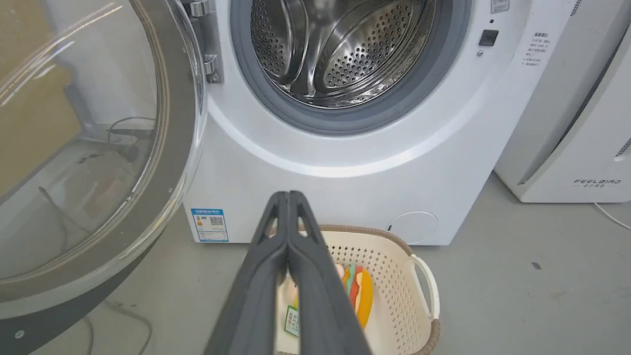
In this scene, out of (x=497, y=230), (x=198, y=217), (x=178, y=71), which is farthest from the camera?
(x=497, y=230)

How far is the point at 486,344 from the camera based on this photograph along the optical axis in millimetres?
548

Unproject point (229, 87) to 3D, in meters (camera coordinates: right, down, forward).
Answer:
(-0.141, -0.146, 0.456)

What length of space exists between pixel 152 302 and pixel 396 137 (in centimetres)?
59.5

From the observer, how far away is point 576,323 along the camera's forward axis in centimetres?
59.2

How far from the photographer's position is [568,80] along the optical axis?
2.332 feet

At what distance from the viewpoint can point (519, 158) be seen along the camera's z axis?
0.879m

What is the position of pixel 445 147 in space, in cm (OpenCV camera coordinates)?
(22.9, -5.4, 52.5)

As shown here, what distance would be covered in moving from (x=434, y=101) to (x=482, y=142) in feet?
0.389

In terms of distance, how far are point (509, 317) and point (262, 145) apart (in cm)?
61.0

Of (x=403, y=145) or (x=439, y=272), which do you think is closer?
(x=403, y=145)

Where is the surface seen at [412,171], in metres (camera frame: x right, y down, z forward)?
(0.181, -0.012, 0.556)

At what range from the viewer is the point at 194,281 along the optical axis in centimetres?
61.4

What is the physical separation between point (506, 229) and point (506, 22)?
57.9cm

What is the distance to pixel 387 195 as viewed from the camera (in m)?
0.591

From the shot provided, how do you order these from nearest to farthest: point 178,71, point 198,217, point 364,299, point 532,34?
point 178,71, point 532,34, point 364,299, point 198,217

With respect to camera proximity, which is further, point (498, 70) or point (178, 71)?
point (498, 70)

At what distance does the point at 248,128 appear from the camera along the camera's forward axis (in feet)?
1.647

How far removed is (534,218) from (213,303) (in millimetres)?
885

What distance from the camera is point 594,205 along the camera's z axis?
0.894 m

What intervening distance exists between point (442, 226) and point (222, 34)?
0.584 metres

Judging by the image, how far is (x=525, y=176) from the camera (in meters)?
0.862
